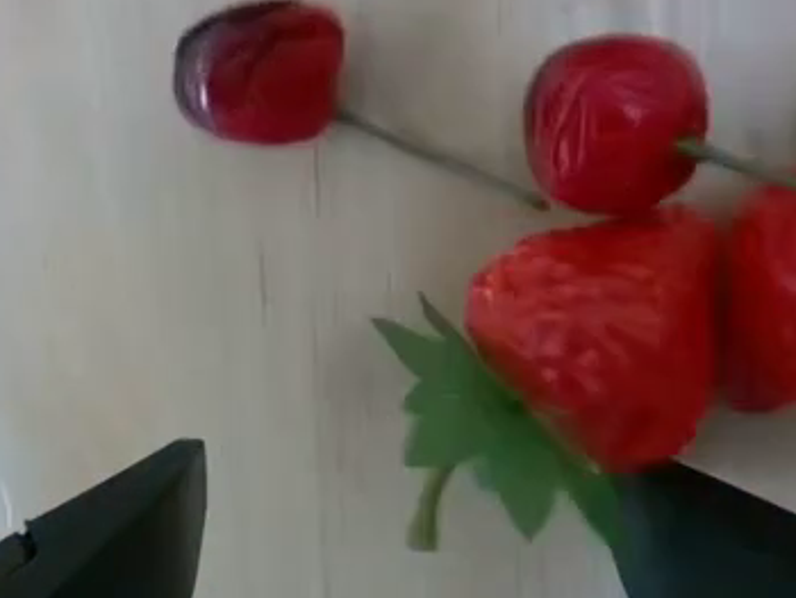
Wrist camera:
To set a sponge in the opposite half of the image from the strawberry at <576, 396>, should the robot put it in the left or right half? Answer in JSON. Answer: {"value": "left"}
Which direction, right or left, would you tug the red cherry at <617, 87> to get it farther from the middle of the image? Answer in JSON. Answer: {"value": "right"}
